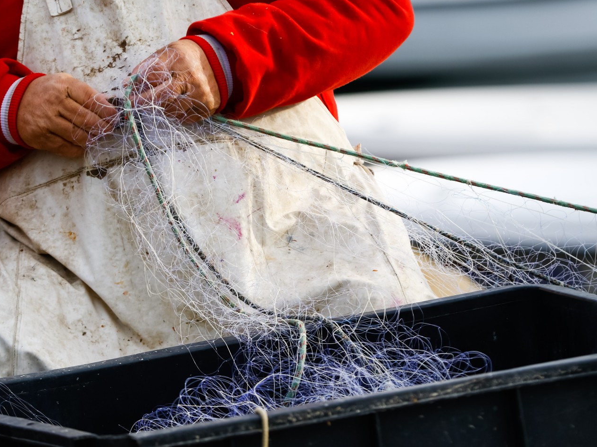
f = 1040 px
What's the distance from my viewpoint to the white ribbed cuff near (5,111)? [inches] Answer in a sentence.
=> The distance between the lens and the white ribbed cuff near (5,111) is 45.3in.
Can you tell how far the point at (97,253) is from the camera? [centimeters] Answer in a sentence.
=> From where the picture was taken, the point at (97,253) is about 118.3cm away.
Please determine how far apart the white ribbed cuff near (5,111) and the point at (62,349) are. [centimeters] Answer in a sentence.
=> The estimated distance from the point at (62,349) to the white ribbed cuff near (5,111) is 27.0cm.
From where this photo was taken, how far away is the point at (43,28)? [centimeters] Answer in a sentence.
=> In this image, the depth of the point at (43,28) is roughly 123.3cm.
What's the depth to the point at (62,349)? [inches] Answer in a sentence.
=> Looking through the camera, the point at (62,349) is about 44.8in away.
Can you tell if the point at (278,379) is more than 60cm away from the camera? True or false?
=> True
